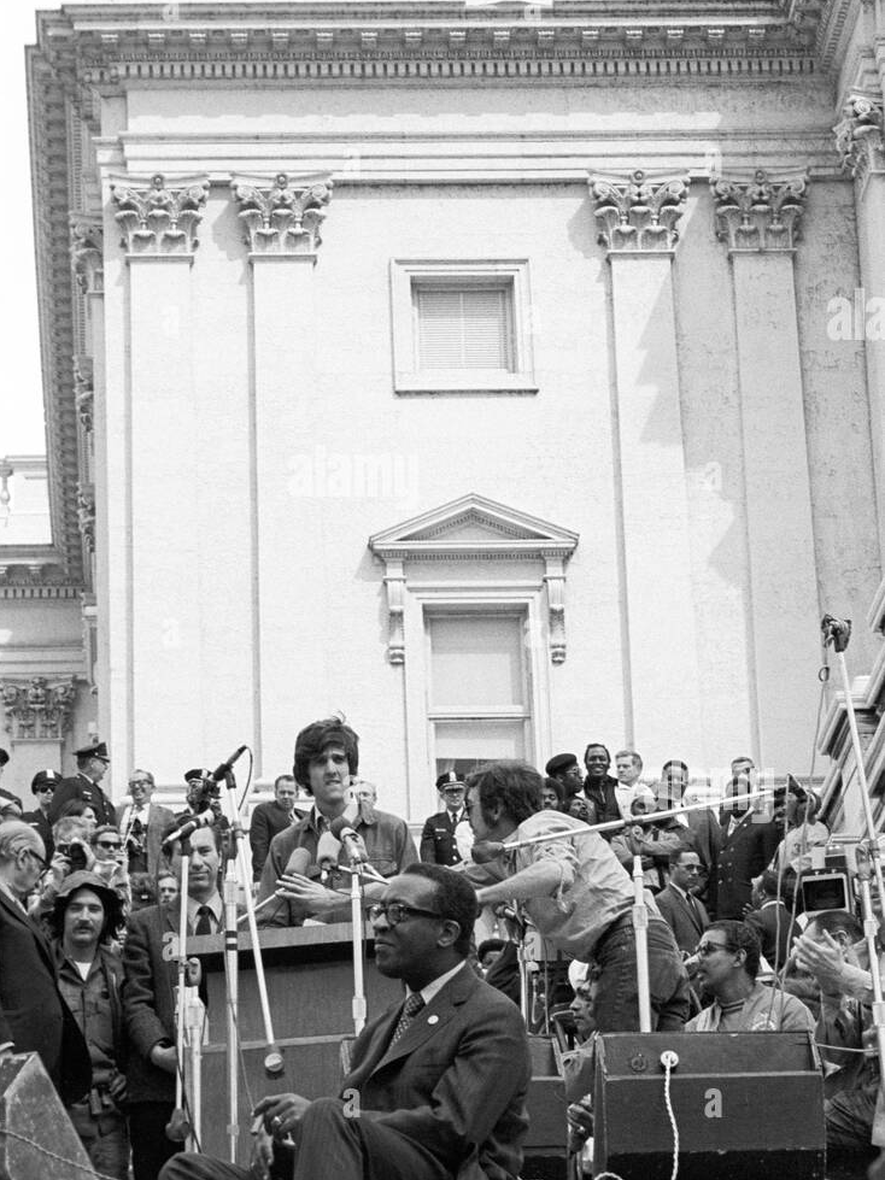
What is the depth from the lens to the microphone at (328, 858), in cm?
1664.1
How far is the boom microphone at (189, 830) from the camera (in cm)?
1662.5
